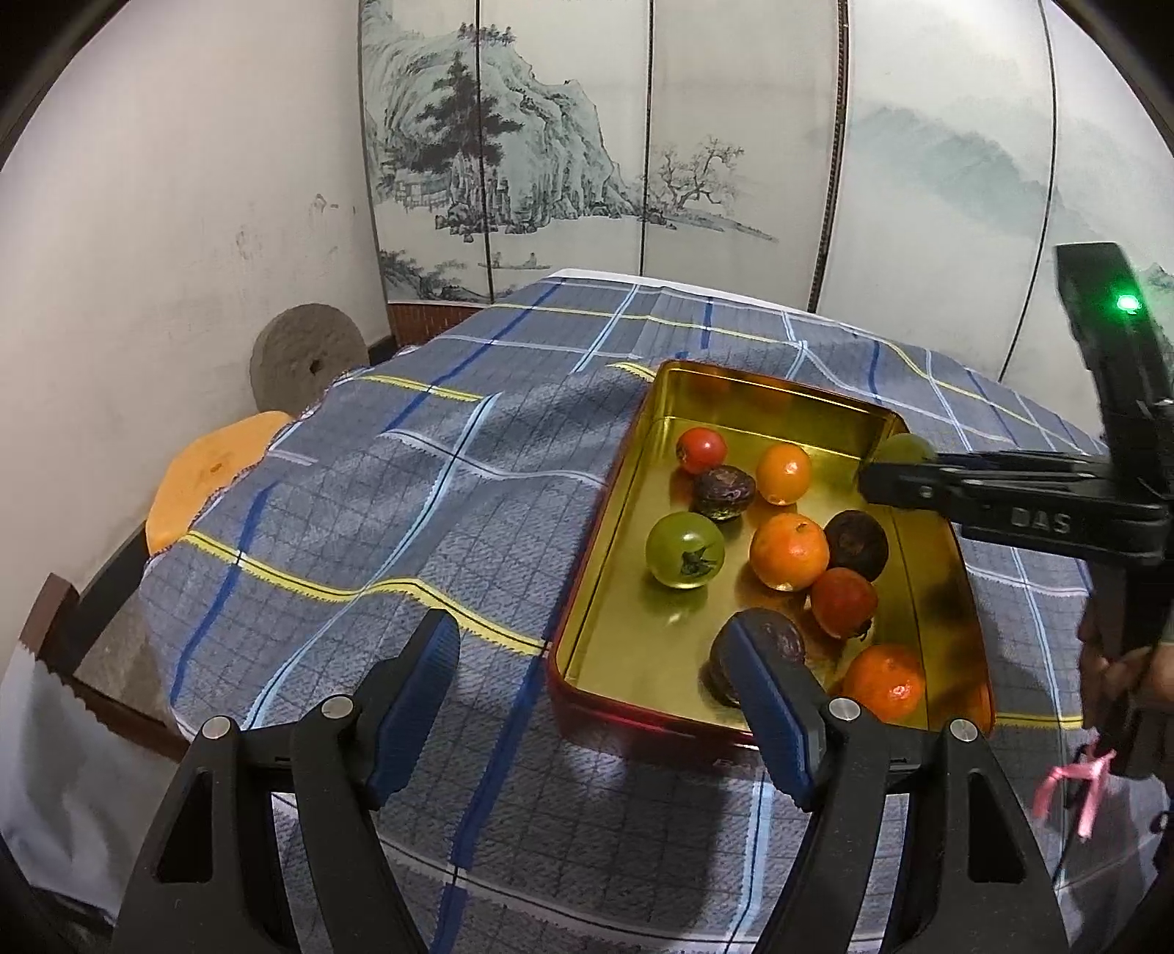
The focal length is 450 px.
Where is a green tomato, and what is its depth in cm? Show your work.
Pixel: (684, 549)
Edge pixels: (645, 551), (724, 551)
Span in pixels = 724 - 645 = 79 px
True span: about 3.7 cm
Depth = focal length * true span / span in pixels = 450 * 3.7 / 79 = 21.1 cm
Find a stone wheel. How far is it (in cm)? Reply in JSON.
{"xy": [308, 357], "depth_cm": 124.9}
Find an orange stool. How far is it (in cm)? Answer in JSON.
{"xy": [205, 478], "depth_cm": 52.1}
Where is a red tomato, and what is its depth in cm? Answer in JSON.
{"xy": [700, 450], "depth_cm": 25.8}
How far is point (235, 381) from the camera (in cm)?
109.1
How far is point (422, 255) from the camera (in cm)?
132.4
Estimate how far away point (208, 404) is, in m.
1.018
